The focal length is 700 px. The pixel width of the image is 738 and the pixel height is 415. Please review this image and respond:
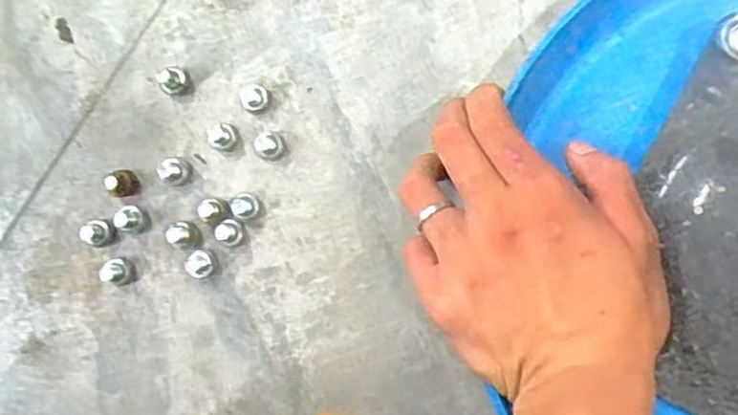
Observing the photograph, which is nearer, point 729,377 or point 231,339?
point 729,377

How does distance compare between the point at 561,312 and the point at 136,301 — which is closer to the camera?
the point at 561,312

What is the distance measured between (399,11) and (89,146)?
175mm

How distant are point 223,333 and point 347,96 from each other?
0.136m

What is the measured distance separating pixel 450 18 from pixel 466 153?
8.5cm

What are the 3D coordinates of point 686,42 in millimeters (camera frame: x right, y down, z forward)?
(146, -76, 319)

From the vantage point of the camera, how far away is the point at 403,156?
34.5 centimetres

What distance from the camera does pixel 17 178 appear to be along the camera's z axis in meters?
0.371

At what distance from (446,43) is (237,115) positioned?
111 millimetres

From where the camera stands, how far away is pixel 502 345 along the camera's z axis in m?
0.288

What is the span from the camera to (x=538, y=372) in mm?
282

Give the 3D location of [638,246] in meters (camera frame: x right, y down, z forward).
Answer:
(0.108, 0.015, 0.279)

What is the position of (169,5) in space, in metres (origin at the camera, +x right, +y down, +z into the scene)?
(-0.103, -0.105, 0.362)

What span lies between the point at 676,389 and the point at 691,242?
6.6cm

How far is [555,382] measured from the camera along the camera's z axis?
270 mm

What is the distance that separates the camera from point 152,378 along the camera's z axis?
0.360m

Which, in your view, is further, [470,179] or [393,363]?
[393,363]

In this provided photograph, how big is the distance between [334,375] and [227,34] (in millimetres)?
181

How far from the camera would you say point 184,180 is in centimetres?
35.7

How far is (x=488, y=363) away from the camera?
29.3cm

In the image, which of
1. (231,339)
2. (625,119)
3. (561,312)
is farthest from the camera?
(231,339)

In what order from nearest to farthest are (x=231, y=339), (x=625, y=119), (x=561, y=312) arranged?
(x=561, y=312), (x=625, y=119), (x=231, y=339)

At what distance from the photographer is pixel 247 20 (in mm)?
357
